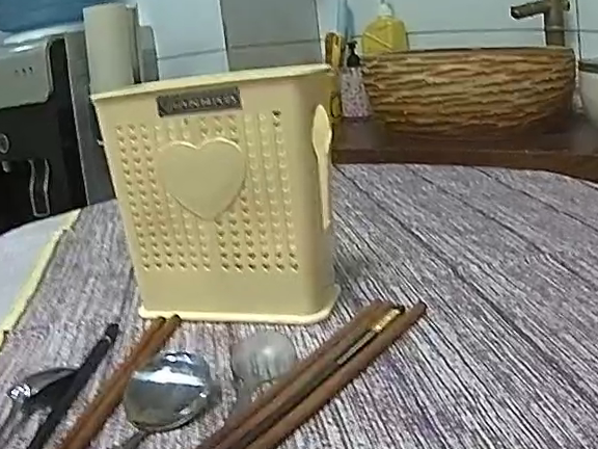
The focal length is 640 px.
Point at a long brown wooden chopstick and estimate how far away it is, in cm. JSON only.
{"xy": [391, 328], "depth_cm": 36.9}
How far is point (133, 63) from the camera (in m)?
0.97
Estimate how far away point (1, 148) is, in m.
1.05
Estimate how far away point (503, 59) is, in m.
0.85
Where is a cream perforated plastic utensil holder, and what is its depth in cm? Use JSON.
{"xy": [218, 164], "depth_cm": 37.0}
